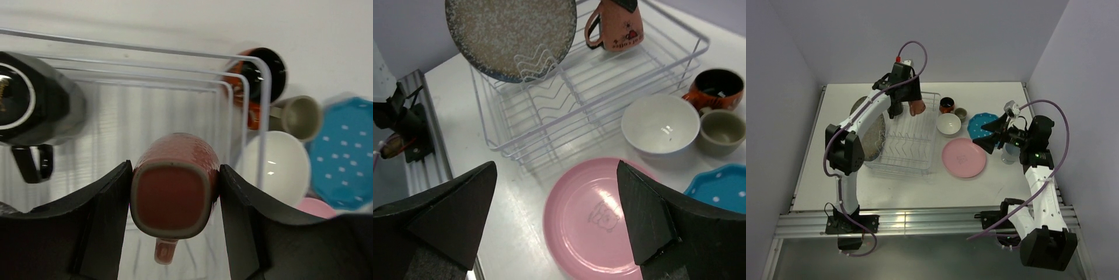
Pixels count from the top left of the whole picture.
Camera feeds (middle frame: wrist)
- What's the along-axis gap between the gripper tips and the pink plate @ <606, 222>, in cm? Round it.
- 5 cm
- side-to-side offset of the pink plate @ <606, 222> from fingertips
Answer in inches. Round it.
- 3 in right
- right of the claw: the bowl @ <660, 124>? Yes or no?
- Yes
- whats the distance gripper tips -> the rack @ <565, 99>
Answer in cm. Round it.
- 40 cm
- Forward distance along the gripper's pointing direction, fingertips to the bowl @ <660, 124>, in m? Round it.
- 0.20 m
